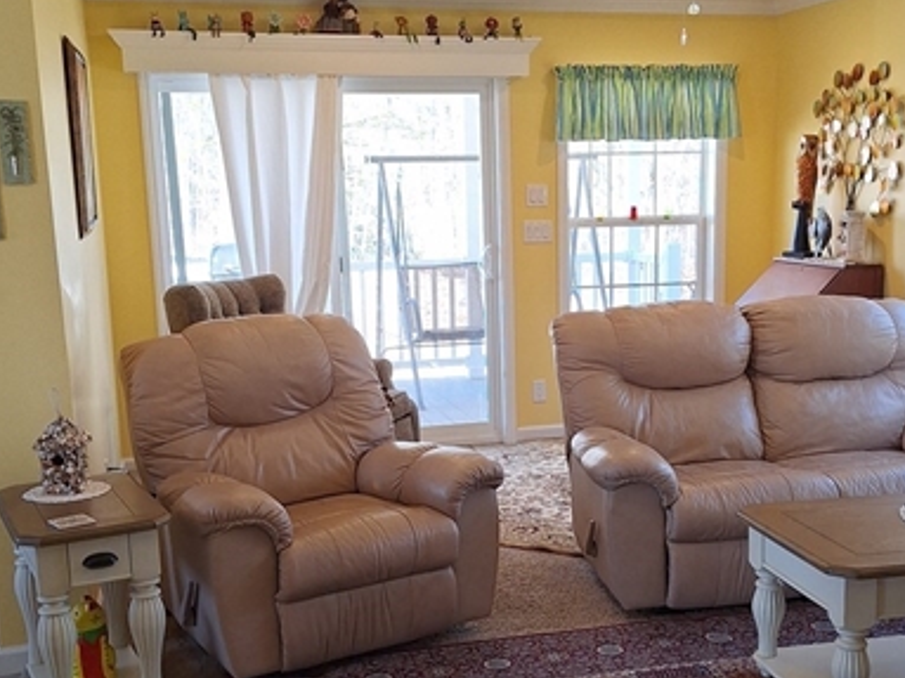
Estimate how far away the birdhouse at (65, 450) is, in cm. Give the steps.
Edges: (59, 414), (59, 497)
Real size ≈ 25.2 cm
Size in the image = 497 - 414 = 83 px
Focal length ≈ 1210 px
Depth = focal length * real size / size in the image = 1210 * 25.2 / 83 = 367.4 cm
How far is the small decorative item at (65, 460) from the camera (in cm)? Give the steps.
Edges: (61, 415), (61, 495)
Real size ≈ 24.6 cm
Size in the image = 495 - 415 = 80 px
Depth = focal length * real size / size in the image = 1210 * 24.6 / 80 = 372.1 cm
